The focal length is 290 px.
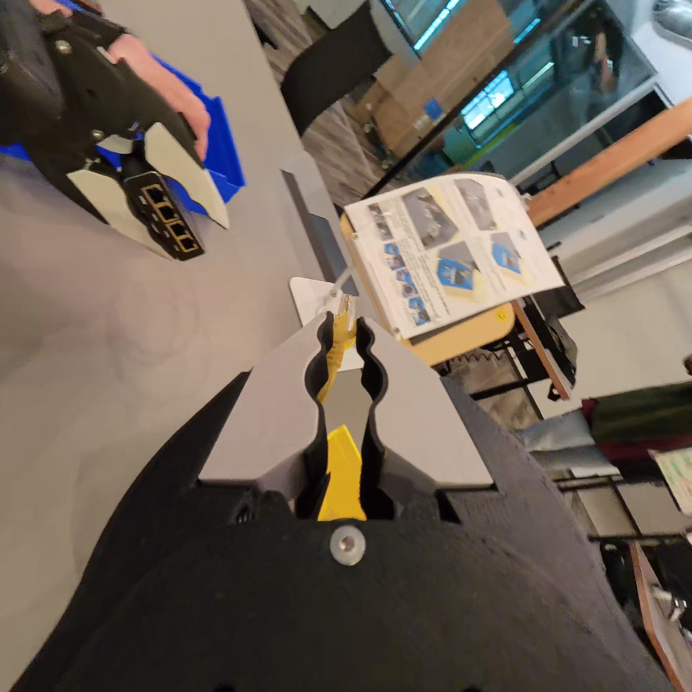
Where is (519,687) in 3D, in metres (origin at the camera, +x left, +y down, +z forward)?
(-0.022, 0.043, 0.036)

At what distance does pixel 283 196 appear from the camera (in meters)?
0.742

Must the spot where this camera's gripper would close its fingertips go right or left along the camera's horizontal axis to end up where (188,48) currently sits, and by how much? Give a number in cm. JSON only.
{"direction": "left", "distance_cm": 39.1}

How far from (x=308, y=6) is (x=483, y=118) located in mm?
3006

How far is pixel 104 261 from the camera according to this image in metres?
0.388

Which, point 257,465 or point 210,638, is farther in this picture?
point 257,465

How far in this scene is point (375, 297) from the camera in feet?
1.694

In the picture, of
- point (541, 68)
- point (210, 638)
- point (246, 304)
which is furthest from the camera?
point (541, 68)

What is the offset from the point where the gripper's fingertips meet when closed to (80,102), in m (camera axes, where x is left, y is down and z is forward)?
(0.171, -0.142, 0.034)

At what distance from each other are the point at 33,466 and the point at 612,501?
606.9 cm

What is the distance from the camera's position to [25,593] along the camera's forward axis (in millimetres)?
242

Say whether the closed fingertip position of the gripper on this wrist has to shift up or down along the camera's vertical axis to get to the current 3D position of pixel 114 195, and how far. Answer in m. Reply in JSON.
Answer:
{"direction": "up", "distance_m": 0.105}

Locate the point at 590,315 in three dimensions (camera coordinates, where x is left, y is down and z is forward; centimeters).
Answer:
(-307.4, -38.2, 364.4)

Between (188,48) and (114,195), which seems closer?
(114,195)

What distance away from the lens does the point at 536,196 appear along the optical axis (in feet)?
7.662

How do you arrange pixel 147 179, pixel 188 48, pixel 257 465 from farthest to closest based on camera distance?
pixel 188 48, pixel 147 179, pixel 257 465

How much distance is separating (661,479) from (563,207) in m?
1.936

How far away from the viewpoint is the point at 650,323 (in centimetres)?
334.1

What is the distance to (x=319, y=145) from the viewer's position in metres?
2.688

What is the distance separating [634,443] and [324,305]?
1.779 metres

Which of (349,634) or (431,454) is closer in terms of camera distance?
(349,634)

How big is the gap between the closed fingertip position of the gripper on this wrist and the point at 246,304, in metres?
0.416

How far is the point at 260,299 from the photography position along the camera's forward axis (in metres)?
0.552

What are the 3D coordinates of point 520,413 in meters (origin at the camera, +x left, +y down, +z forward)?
(-2.232, 0.868, 3.711)

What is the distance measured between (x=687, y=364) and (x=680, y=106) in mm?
1687

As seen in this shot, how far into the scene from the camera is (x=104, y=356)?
346 mm

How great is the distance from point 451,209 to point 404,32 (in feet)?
21.029
